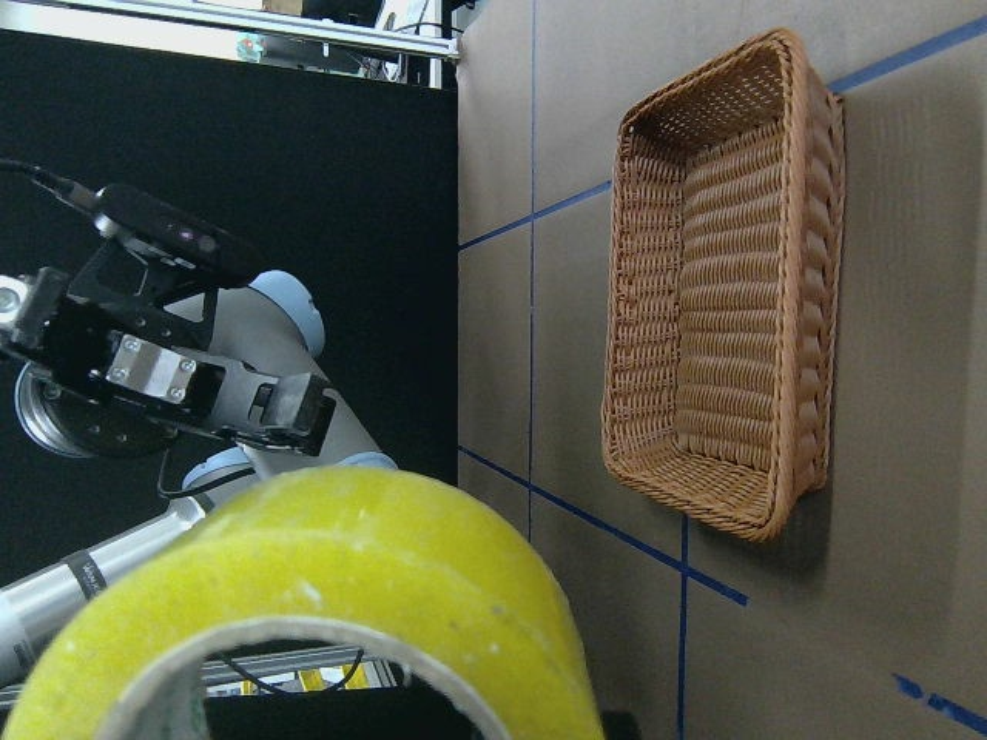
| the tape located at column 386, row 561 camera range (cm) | 9.7 |
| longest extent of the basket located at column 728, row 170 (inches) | 13.6 |
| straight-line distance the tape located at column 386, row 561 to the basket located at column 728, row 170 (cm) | 57.9 |
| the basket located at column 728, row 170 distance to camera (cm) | 60.1 |
